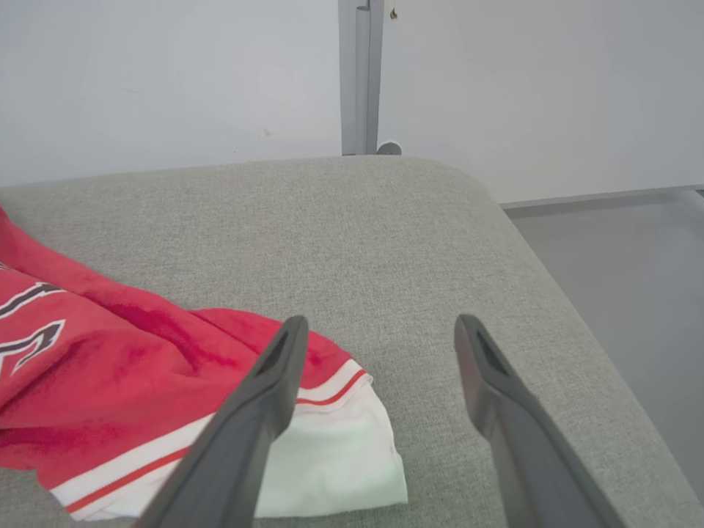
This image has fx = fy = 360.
[INFO] the grey floor at pixel <674, 309> vs the white wall at pixel <125, 72> closest: The white wall.
[INFO] camera-to-point at <518, 421> distance: 7.2 centimetres.
[INFO] the point at <279, 262> depth value: 25.9 centimetres.
[INFO] d(the grey floor at pixel <674, 309>, the white wall at pixel <125, 72>): 100.5 centimetres.
[INFO] the point at <416, 20> depth value: 48.2 centimetres.
[INFO] the point at <362, 275> z-depth: 25.5 centimetres.
